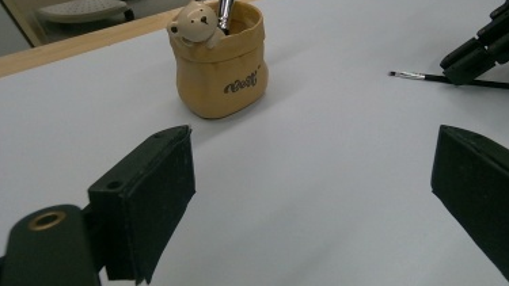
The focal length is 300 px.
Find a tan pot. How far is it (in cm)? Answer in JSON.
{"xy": [221, 72], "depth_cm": 23.7}
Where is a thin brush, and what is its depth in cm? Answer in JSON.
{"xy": [417, 76], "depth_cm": 31.6}
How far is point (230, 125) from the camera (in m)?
0.265
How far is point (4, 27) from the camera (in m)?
1.063
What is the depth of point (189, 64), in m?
0.233
